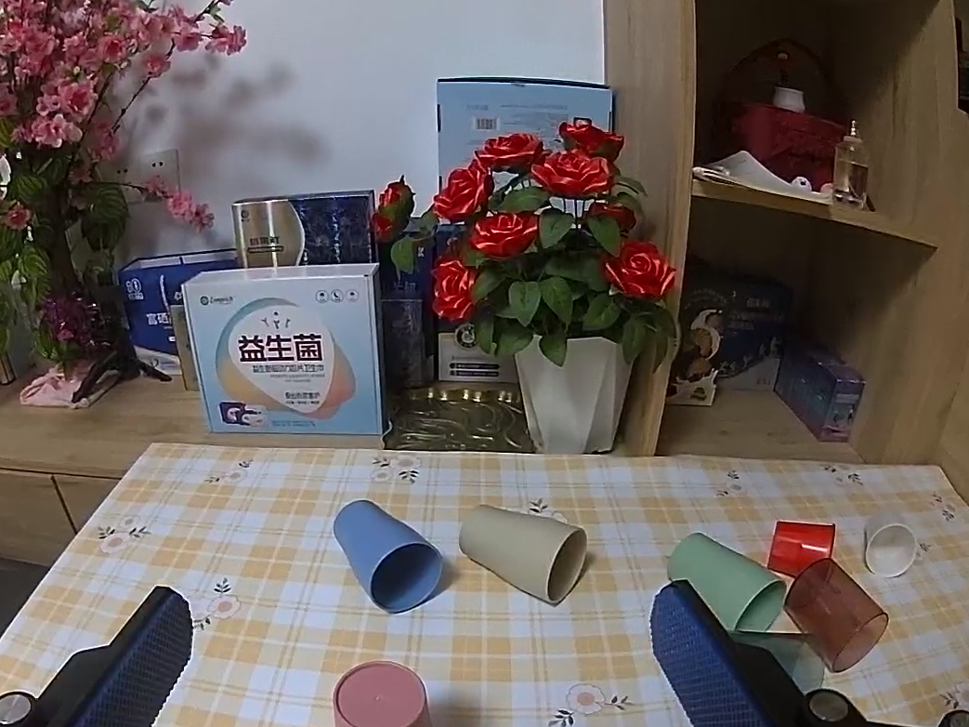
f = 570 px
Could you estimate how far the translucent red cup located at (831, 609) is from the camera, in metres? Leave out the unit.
0.377
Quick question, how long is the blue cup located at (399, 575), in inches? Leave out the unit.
4.4
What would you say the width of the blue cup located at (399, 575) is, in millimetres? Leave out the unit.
64
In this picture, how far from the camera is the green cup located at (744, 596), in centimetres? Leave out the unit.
39.5
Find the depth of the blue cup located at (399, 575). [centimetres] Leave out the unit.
51.3
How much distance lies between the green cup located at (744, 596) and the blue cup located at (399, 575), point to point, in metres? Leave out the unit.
0.306
